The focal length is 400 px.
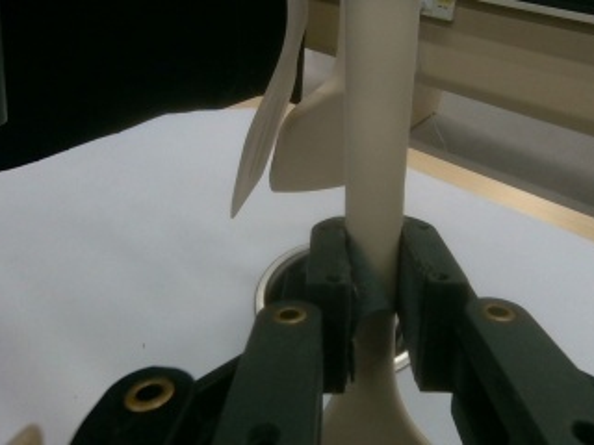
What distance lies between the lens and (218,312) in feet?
1.067

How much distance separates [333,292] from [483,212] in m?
0.417

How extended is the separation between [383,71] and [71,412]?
287mm

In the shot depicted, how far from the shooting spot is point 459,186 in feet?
1.642

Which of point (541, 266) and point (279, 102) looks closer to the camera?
point (279, 102)

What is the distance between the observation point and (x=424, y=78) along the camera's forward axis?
5.584 feet

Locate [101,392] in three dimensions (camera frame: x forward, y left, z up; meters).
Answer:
(0.274, 0.127, -0.111)

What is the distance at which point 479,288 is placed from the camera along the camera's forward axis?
0.346m

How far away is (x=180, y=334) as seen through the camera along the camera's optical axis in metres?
0.309

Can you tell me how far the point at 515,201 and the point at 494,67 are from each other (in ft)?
4.114

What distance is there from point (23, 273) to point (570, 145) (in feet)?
7.892

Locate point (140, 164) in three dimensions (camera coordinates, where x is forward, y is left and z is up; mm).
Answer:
(493, 183, 69)

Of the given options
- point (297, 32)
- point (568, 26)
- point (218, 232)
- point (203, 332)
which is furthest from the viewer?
point (568, 26)

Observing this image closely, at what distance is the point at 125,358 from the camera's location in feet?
0.960

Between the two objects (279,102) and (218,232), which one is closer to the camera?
(279,102)

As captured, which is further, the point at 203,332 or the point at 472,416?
the point at 203,332

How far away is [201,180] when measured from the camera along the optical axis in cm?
46.9

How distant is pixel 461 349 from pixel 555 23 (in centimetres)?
163.2

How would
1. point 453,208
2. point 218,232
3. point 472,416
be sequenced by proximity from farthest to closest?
point 453,208 > point 218,232 > point 472,416

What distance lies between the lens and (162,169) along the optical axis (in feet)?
1.591

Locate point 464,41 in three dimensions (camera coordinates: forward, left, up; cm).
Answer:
(150.8, -65.3, 70.3)

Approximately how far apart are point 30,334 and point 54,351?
0.088ft

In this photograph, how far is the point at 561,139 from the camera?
6.762 ft
